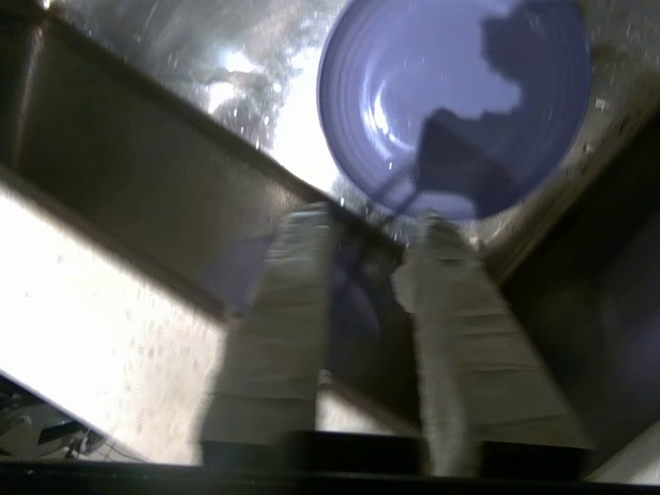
In this image, is the spot at pixel (628, 188) over 16 centimeters away from the camera? yes
What is the depth value of the spot at pixel (641, 399)? 21.2 centimeters
closer to camera: the spot at pixel (130, 252) or the spot at pixel (438, 172)? the spot at pixel (130, 252)
Can you tell how far the spot at pixel (629, 64) is from the camera? 33.2 centimeters
how far away is the spot at pixel (609, 408) from the camera in this shot 22.4 centimeters
i need the depth for the spot at pixel (484, 86) 34.3 centimeters
How far from the spot at pixel (484, 86) is the spot at pixel (130, 252)? 28.2 centimeters
